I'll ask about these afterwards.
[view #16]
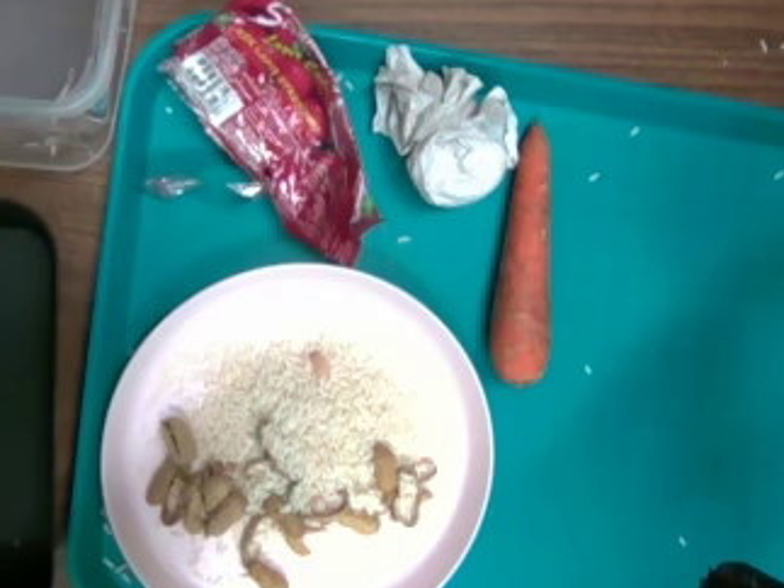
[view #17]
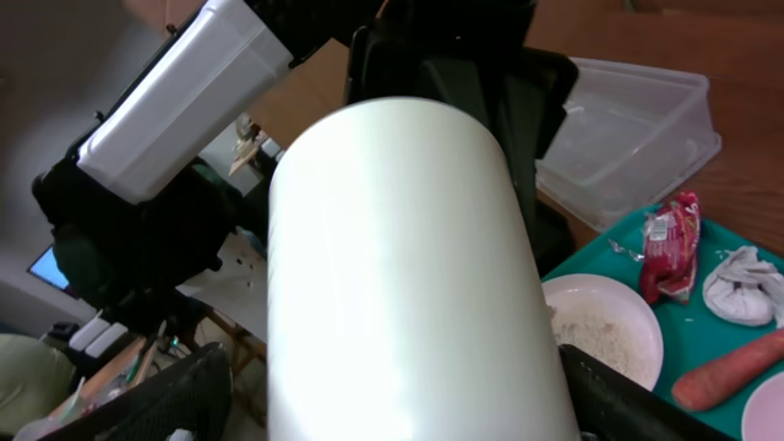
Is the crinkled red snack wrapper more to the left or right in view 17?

right

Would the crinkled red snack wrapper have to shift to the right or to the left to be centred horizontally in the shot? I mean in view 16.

right

